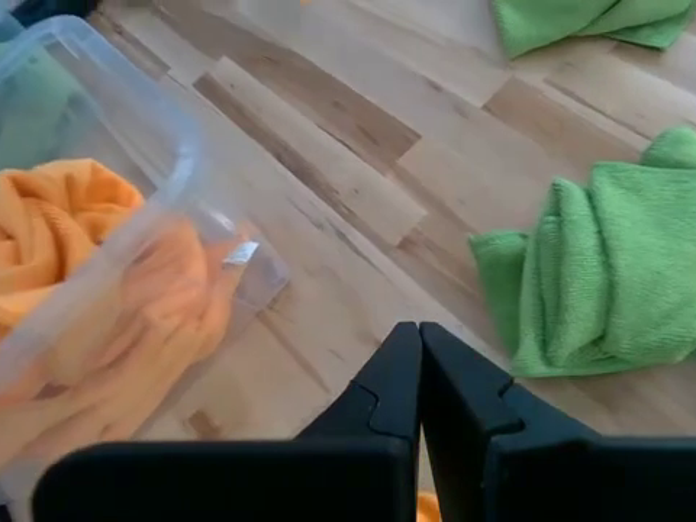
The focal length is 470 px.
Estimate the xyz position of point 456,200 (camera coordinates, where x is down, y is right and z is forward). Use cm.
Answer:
(-4.3, 7.7, 33.1)

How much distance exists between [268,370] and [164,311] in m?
0.08

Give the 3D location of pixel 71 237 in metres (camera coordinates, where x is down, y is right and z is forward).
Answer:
(-0.014, -0.157, 0.278)

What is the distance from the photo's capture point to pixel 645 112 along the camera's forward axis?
309 millimetres

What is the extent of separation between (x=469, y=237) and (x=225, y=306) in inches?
6.61

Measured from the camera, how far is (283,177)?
0.39 meters

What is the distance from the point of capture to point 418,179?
34.7 cm

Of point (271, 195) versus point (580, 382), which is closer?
point (580, 382)

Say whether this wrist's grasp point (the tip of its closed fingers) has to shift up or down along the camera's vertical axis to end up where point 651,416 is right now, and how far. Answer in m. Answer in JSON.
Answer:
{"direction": "down", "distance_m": 0.066}

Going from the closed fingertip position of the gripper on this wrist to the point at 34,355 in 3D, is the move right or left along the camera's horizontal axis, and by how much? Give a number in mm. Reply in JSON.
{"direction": "left", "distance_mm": 149}

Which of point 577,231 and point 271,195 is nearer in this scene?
point 577,231

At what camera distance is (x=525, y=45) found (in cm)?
34.9

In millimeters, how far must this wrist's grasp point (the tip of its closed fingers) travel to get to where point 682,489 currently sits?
75

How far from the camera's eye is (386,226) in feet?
1.12

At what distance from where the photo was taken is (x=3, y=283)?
25.7 cm

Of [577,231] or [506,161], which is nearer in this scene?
[577,231]

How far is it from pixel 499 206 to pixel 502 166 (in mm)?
32

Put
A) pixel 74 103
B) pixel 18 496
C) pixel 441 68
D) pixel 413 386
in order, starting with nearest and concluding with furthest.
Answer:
pixel 413 386 → pixel 18 496 → pixel 74 103 → pixel 441 68

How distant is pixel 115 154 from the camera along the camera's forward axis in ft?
1.49

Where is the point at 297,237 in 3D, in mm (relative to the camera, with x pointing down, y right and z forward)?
(-18, -37, 362)

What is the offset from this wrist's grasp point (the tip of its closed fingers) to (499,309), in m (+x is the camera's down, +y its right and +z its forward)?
(0.011, 0.075, 0.174)

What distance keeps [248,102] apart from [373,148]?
5.46 inches

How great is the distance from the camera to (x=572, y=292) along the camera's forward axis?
23.2cm

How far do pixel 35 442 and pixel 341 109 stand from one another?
12.26 inches

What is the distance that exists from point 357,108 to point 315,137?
4.2 cm

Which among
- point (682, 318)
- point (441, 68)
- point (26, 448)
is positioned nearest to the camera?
point (682, 318)

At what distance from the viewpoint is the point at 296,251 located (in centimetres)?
35.7
